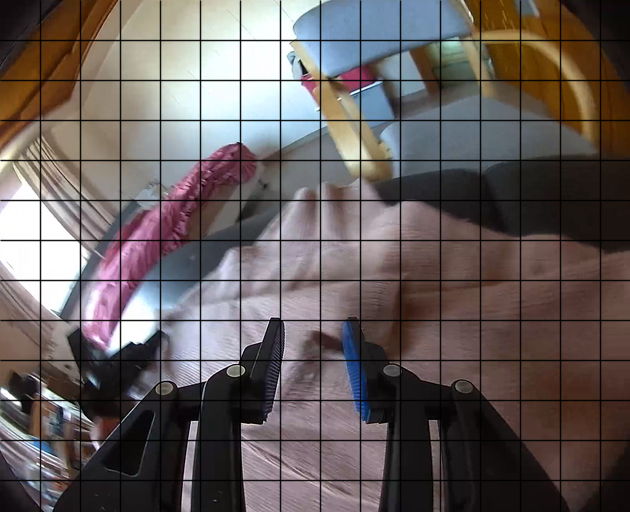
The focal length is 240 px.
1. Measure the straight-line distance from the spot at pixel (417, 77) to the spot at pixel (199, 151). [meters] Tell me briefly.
Roughly 2.49 m.
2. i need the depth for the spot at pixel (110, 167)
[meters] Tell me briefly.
The spot at pixel (110, 167) sits about 2.31 m away.
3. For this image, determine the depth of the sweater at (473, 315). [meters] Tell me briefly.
Around 0.11 m.
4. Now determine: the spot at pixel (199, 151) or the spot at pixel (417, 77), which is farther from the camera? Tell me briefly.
The more distant is the spot at pixel (199, 151).
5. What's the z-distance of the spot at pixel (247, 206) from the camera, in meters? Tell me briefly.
It's about 1.88 m away.
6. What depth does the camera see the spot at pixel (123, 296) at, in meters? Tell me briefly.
0.86 m.
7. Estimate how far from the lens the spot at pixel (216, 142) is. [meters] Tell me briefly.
It's 2.37 m away.
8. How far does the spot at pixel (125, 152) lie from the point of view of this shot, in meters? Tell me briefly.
2.45 m, roughly.
